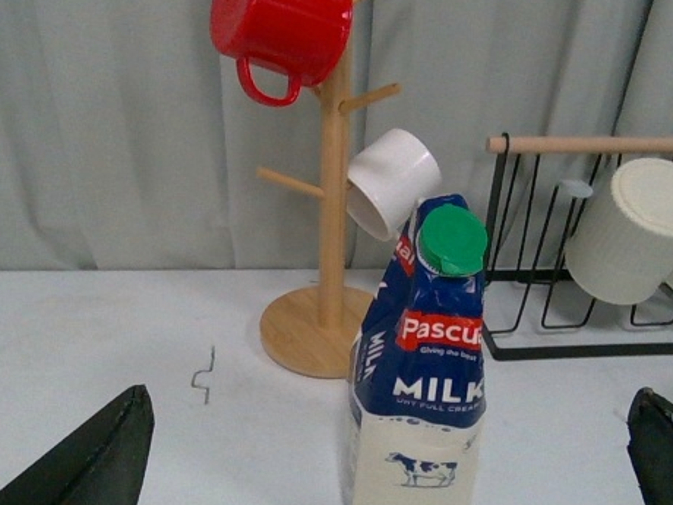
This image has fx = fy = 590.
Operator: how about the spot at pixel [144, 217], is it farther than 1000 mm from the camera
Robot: no
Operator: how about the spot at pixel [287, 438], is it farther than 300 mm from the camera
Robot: yes
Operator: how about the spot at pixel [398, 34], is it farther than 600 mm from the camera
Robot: no
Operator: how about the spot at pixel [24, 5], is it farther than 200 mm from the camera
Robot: yes
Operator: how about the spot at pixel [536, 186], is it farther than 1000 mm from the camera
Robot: no
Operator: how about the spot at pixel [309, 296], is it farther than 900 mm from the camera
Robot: no
